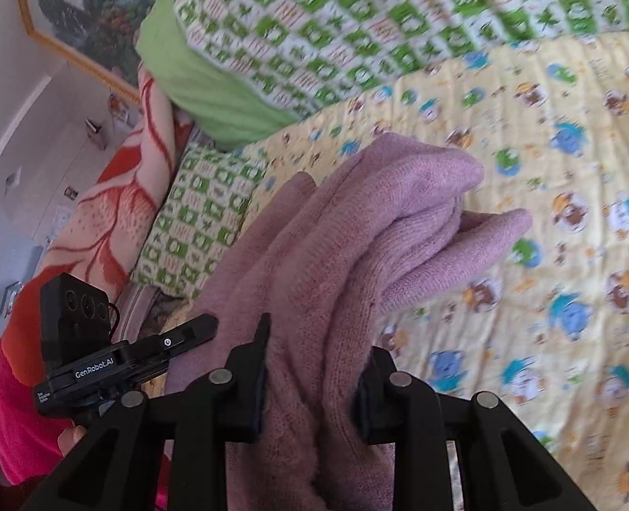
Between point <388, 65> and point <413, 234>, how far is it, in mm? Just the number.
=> 292
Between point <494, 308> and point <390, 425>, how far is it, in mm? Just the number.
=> 153
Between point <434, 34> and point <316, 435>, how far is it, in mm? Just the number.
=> 332
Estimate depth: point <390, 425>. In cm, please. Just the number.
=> 6.8
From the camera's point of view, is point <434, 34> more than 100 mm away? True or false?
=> True.
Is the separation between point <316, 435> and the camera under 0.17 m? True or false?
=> True.
